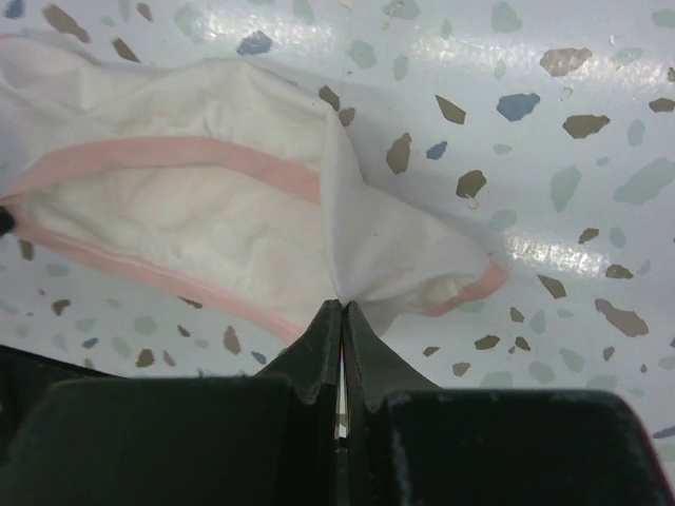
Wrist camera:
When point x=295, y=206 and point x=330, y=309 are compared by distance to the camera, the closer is point x=330, y=309.
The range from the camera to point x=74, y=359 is 31 cm.
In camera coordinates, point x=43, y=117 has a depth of 23 cm.
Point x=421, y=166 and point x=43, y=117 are 22 cm apart.
